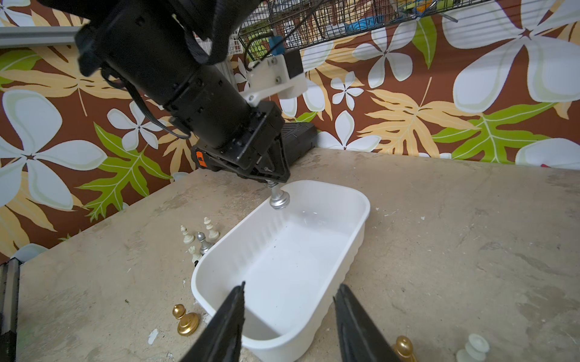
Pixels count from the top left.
Lateral shift needed to align the end effector with the gold pawn at x=188, y=319, in inches?
Left by 5.0 in
quick one: wrist camera frame, up or down for the fingers to point at the gold pawn at x=188, y=319
Down
What distance separates the gold pawn at x=188, y=319 from the camera, in inches?
10.1 in
